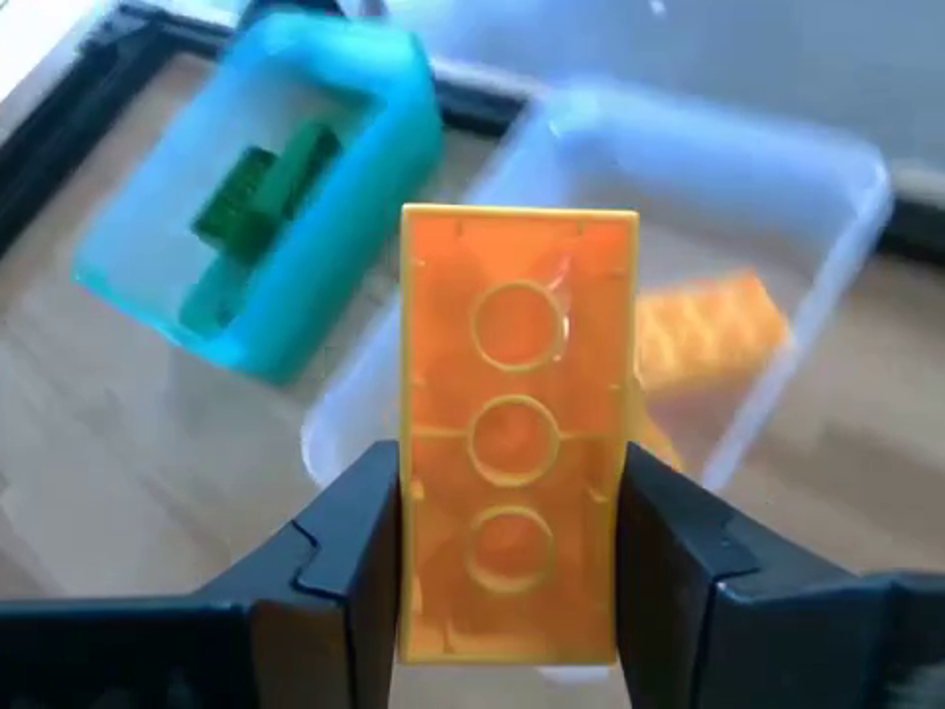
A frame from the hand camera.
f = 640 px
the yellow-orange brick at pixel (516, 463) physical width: 31 millimetres
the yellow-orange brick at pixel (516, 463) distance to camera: 86 millimetres
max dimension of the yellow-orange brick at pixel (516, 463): 62 millimetres
